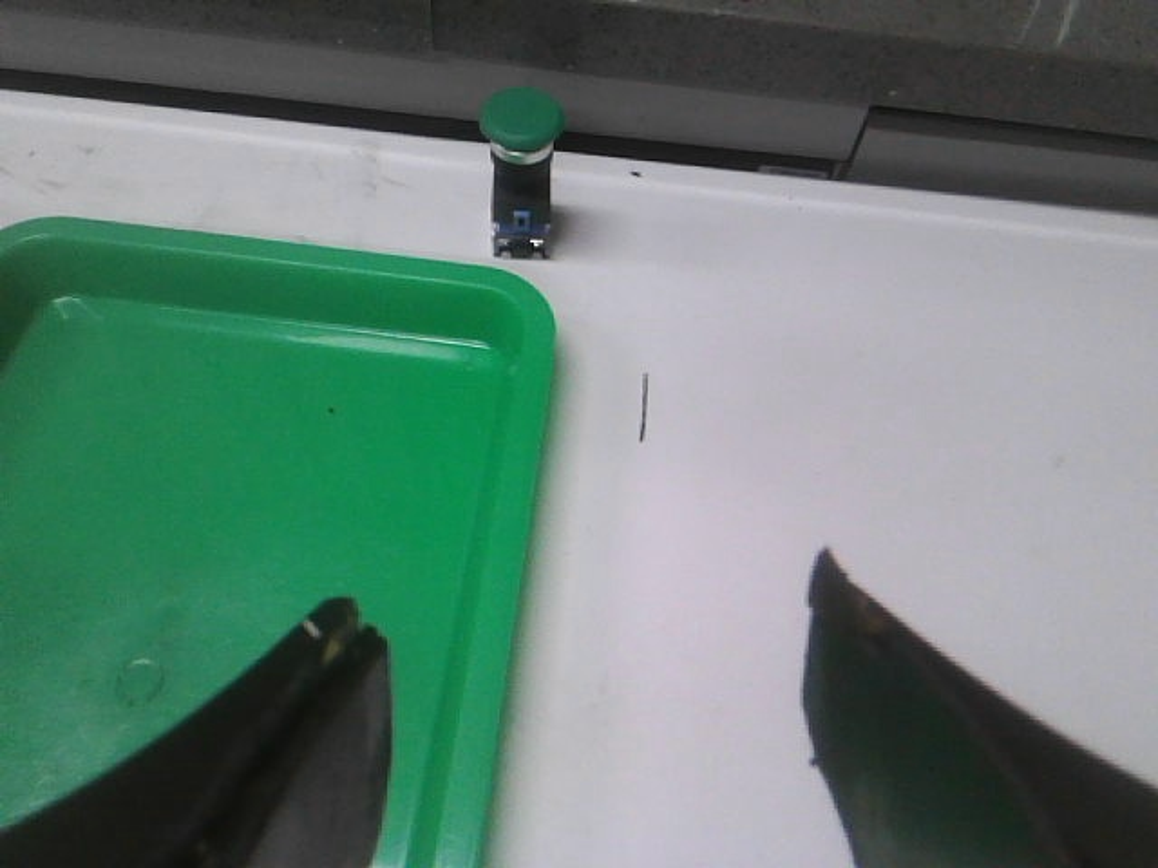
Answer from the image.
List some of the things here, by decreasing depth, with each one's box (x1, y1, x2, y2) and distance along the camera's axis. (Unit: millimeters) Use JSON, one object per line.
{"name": "black bottle with green cap", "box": [479, 87, 565, 259], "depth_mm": 396}
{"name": "green plastic tray", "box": [0, 219, 554, 866], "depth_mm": 379}

